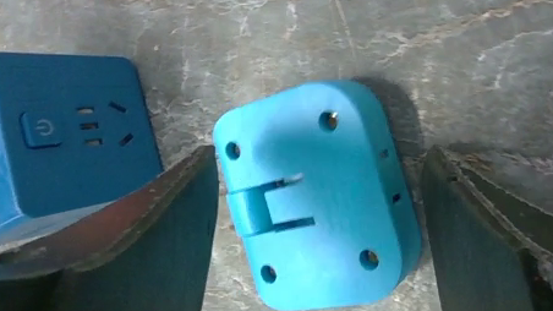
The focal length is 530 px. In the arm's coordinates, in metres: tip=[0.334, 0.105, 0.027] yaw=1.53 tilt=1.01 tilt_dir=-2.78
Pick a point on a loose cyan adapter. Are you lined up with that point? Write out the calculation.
Loose cyan adapter: at (318, 205)
Where the gripper would land if lowered straight down: (324, 154)
Error right in the image ~ -0.003 m
Error up in the image ~ -0.015 m
Image right, in the arm's axes = (cos(yaw), sin(yaw)) = (cos(1.53), sin(1.53)) = (0.041, 0.999)
Image up, in the arm's axes = (-sin(yaw), cos(yaw)) = (-0.999, 0.041)
Move = error right * image right + error up * image up = -0.003 * (0.041, 0.999) + (-0.015) * (-0.999, 0.041) = (0.015, -0.004) m
Target = tip + move = (0.334, 0.105) + (0.015, -0.004) = (0.349, 0.101) m
Length of the move = sqrt(0.015**2 + (-0.004)**2) = 0.016 m
Lined up (within 0.02 m)? 0.016 < 0.02, so yes
